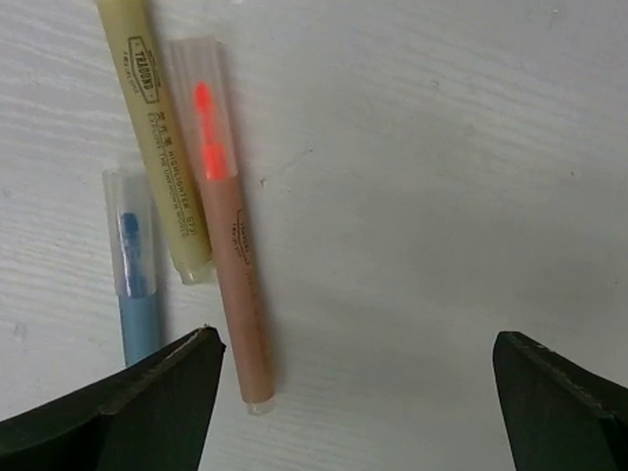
* **depth of the spot at [112, 205]:** 17 centimetres
* **the orange highlighter at [228, 254] depth value:** 17 centimetres
* **dist the spot at [606, 257] to the orange highlighter at [228, 254]:** 12 centimetres
* **the spot at [203, 283] z distance from camera:** 18 centimetres
* **depth reading for the spot at [601, 444]:** 8 centimetres
* **lens-to-spot at [211, 279] distance:** 18 centimetres
* **the spot at [225, 50] camera depth:** 16 centimetres
* **distance from camera to the spot at [606, 257]:** 17 centimetres
